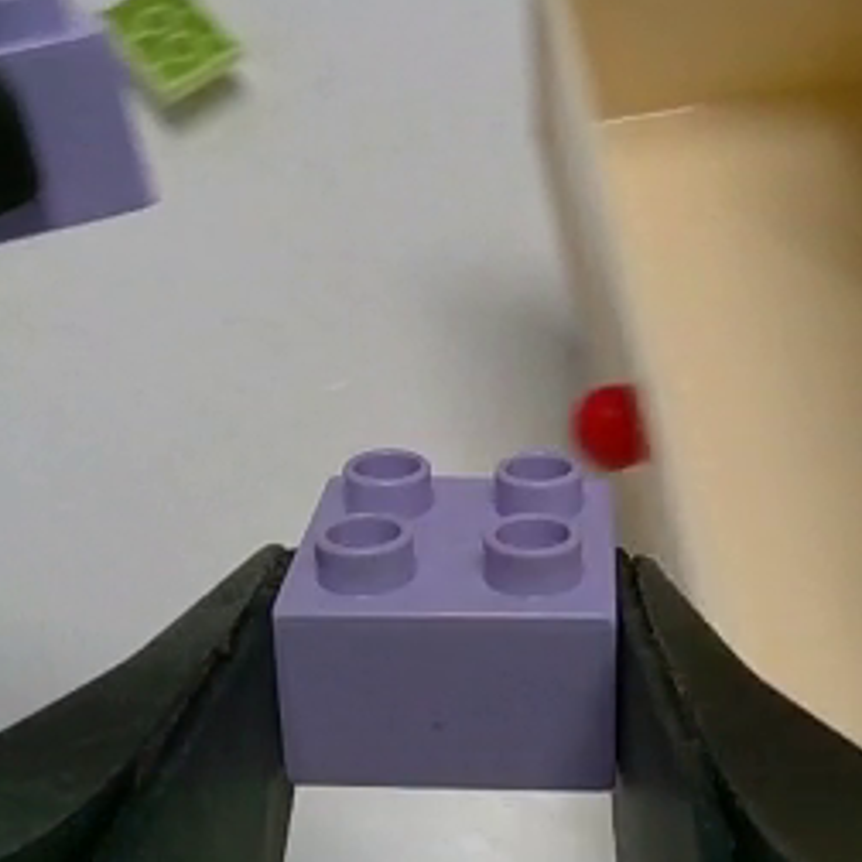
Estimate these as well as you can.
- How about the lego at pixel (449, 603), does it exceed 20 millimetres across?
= yes
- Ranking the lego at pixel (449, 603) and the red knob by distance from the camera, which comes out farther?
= red knob
